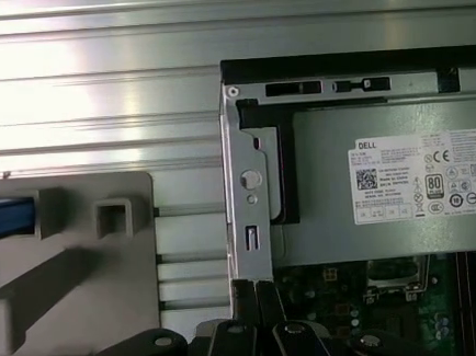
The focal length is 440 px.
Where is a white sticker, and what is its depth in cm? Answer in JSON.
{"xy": [444, 173], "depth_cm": 21.7}
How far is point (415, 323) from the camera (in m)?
0.35
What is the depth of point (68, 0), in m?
0.38
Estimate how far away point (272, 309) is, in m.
0.13
